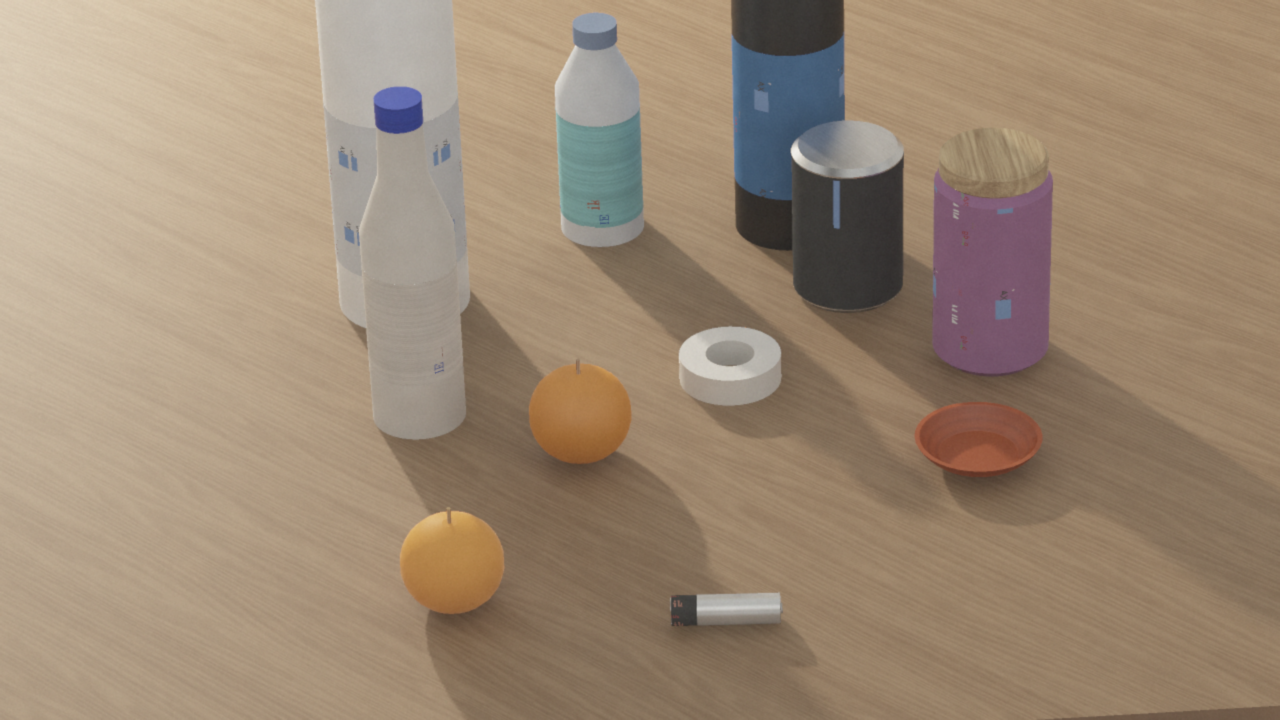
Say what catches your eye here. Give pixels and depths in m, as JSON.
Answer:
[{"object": "bottle", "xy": [599, 138], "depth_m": 2.755}, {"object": "bowl", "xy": [978, 438], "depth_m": 2.574}]

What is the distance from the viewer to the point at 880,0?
10.177 feet

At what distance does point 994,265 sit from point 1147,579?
254 mm

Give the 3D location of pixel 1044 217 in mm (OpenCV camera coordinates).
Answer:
(257, -91, 2592)

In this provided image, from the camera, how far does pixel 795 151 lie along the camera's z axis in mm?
2683

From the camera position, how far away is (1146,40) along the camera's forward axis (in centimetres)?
303.3

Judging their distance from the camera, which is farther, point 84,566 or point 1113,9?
point 1113,9

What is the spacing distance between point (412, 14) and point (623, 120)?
0.218 m

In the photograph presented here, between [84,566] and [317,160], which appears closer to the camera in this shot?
[84,566]

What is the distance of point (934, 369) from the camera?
8.703 ft

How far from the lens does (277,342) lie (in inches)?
106.53

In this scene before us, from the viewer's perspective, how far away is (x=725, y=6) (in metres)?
3.101

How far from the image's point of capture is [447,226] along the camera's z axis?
8.338ft

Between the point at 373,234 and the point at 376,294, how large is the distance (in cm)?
4.2

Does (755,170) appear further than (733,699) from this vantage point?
Yes

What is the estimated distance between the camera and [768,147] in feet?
9.016

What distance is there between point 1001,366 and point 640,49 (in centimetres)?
53.0

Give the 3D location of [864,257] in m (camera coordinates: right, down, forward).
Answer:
(0.148, -0.068, 2.689)
